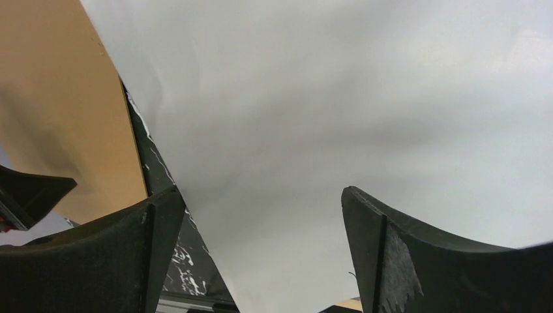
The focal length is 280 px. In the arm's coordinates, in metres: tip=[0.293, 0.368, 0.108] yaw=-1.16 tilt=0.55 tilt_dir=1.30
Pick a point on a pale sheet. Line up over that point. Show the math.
Pale sheet: at (308, 97)
Going straight down, the gripper lands at: (311, 134)
Error right in the picture: about -0.004 m
Error up in the picture: about 0.028 m
Picture right, in the arm's axes = (cos(yaw), sin(yaw)) = (cos(-1.16), sin(-1.16)) = (0.399, -0.917)
Picture up, in the arm's axes = (-sin(yaw), cos(yaw)) = (0.917, 0.399)
Move = error right * picture right + error up * picture up = -0.004 * (0.399, -0.917) + 0.028 * (0.917, 0.399) = (0.024, 0.015) m
New position = tip + move = (0.293, 0.368) + (0.024, 0.015) = (0.317, 0.383) m
Length of the move = sqrt(0.024^2 + 0.015^2) = 0.028 m
Already lined up (within 0.02 m)? 0.028 >= 0.02, so no
